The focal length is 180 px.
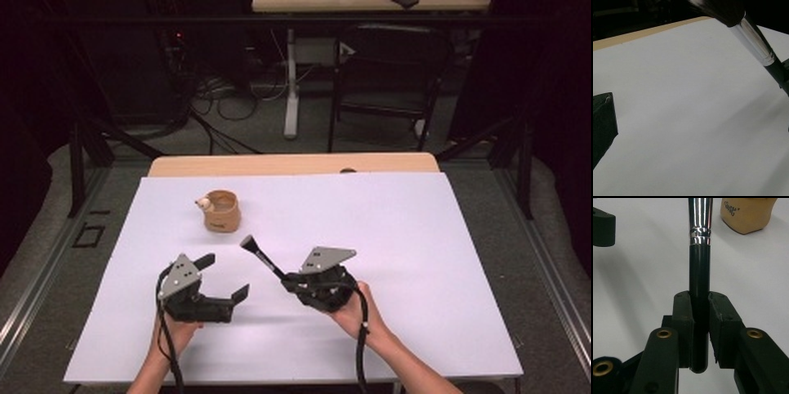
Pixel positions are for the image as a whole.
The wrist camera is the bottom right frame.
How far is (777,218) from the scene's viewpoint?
32.4 cm

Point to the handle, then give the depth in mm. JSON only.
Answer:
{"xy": [699, 320], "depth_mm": 88}

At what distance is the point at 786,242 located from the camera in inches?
11.12

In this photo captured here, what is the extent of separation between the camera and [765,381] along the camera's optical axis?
48 millimetres

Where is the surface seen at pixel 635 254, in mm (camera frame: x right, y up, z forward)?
(-82, 61, 257)

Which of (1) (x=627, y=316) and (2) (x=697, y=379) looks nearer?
(2) (x=697, y=379)

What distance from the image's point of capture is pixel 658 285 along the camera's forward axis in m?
0.222

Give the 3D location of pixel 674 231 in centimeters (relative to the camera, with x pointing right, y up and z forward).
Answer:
(-2.7, 10.6, 29.3)

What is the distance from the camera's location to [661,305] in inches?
8.05

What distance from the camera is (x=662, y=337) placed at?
0.207 feet

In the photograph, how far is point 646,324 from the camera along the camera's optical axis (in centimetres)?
18.9

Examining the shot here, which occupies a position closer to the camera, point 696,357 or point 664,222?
point 696,357

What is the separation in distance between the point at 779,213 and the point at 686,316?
0.356 m

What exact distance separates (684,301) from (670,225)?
256 millimetres

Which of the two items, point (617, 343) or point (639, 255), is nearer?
point (617, 343)

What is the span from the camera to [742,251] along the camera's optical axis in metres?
0.266

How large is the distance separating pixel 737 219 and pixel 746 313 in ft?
0.522

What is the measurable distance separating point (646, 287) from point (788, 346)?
169mm
